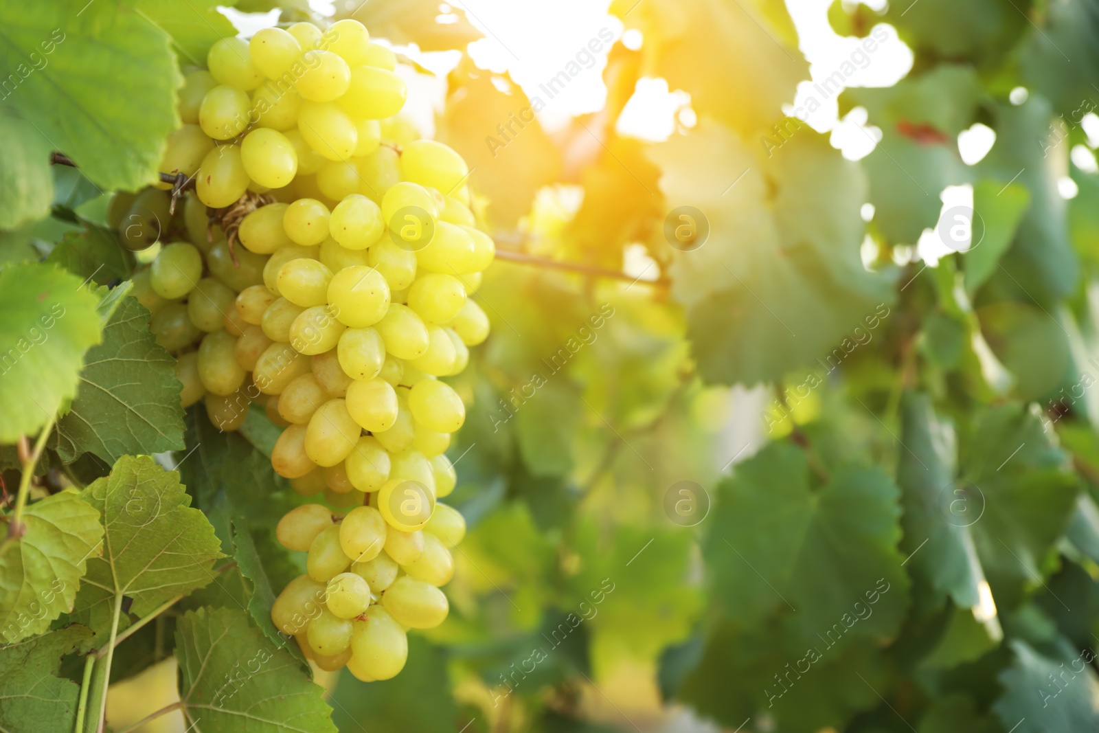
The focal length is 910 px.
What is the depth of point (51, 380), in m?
0.217
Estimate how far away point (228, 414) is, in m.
0.293
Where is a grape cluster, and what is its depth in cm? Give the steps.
Pixel: (325, 317)
Edges: (270, 31), (391, 674)
Apparent size = sqrt((391 - 270)^2 + (674 - 31)^2) = 654 px
Physical size ≈ 19.7 cm
Depth = focal length * physical size / apparent size = 910 * 19.7 / 654 = 27.4 cm
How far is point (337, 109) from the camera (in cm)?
27.4
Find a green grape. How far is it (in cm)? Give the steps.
Pixel: (377, 646)
Edges: (374, 679), (380, 606)
Apparent size = sqrt((380 - 374)^2 + (679 - 606)^2) = 73 px
Physical size ≈ 2.1 cm
Depth = focal length * physical size / apparent size = 910 * 2.1 / 73 = 26.2 cm
